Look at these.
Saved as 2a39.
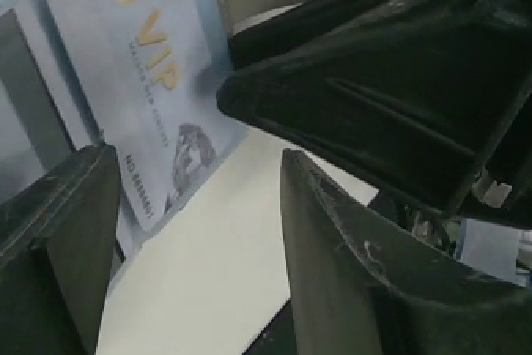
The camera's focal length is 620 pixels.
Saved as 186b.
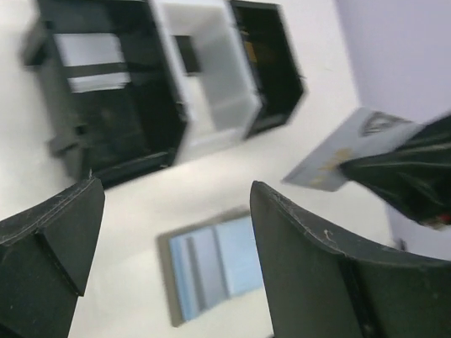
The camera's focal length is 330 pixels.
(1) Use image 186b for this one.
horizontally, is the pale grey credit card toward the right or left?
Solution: right
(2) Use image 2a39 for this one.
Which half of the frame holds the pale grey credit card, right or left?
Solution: left
